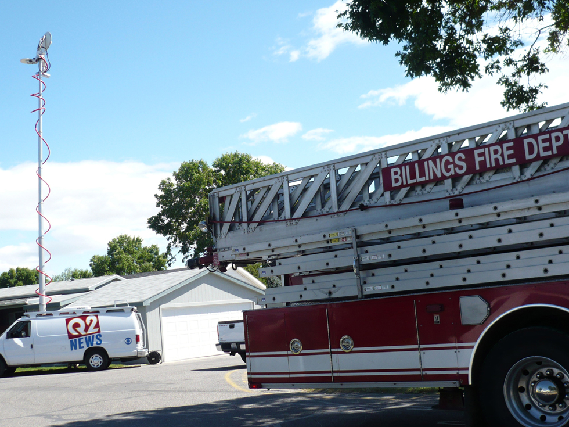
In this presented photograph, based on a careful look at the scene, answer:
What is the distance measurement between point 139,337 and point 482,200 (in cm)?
1726

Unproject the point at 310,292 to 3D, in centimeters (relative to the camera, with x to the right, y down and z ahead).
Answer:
(32, 99, 760)

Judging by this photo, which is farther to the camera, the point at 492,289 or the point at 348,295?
the point at 348,295

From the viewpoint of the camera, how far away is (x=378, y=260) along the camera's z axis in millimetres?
6989

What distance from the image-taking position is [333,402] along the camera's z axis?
10693mm

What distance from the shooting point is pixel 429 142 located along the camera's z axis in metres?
7.04

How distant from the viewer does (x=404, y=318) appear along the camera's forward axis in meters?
6.76

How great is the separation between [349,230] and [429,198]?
101cm

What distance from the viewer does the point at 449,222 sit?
6.64m

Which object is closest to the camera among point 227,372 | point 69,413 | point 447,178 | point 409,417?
point 447,178

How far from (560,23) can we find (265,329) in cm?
832

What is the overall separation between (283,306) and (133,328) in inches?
586

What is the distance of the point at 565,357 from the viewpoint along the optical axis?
567 cm

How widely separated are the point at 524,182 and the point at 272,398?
280 inches

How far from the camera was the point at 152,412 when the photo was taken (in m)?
10.8

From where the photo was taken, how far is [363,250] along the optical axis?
7.24 metres

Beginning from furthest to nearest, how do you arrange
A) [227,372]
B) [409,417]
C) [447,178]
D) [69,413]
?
[227,372]
[69,413]
[409,417]
[447,178]

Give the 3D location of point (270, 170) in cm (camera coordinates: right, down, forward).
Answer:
(-115, -346, 4833)

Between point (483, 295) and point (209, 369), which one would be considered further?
point (209, 369)

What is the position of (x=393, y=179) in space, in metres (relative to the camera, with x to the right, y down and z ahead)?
(1.30, -0.40, 7.23)

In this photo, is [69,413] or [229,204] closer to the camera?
[229,204]

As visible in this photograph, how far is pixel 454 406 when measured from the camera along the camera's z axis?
6.47m

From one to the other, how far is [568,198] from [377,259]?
2106 millimetres
